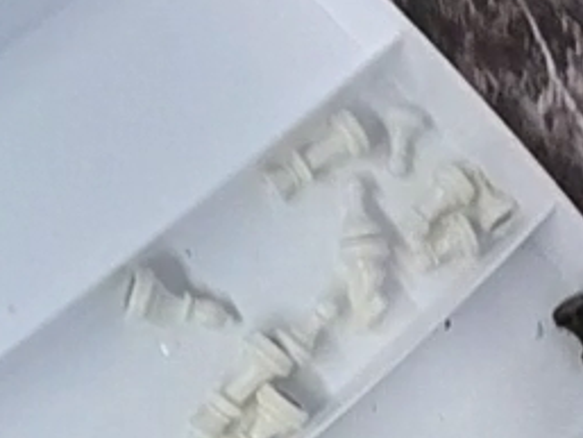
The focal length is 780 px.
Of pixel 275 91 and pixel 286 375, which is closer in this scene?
pixel 286 375

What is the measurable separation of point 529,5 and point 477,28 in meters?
0.030

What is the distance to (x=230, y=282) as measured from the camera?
271 mm

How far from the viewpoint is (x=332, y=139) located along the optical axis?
283 mm

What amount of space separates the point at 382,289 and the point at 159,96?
107mm

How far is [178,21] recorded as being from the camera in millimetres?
289

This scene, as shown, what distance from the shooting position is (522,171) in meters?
0.268

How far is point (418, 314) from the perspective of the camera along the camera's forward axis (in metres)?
0.277

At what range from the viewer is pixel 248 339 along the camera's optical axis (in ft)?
0.844

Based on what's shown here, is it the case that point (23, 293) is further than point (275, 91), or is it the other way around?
point (275, 91)

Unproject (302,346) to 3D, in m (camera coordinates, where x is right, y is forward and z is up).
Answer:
(0.004, 0.261, -0.042)

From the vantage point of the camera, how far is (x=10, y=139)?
26.9 centimetres

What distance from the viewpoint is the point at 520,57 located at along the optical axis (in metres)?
0.312

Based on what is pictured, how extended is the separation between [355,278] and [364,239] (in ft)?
0.045

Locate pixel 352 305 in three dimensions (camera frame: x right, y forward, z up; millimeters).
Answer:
(22, 273, -30)

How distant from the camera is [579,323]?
0.904 ft

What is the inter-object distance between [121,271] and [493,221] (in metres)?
0.135

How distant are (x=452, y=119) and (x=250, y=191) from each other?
79 millimetres

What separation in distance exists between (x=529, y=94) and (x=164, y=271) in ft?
0.536

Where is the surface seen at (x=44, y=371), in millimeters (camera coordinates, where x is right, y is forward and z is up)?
(-83, 254, -53)
